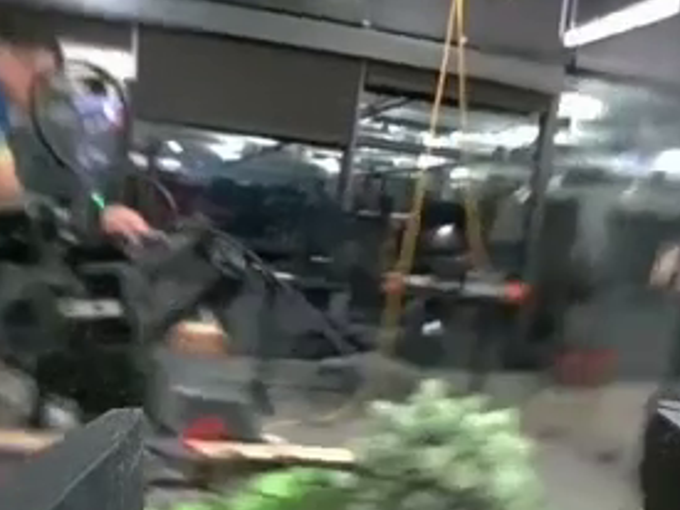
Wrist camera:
Between the spot at pixel (678, 144) and the spot at pixel (68, 253), the one that comes first in depth is the spot at pixel (68, 253).
The segment joining the spot at pixel (389, 325) and the spot at pixel (631, 219) has a length of 163cm.
The distance between the lens and the spot at pixel (631, 219) is 489cm.
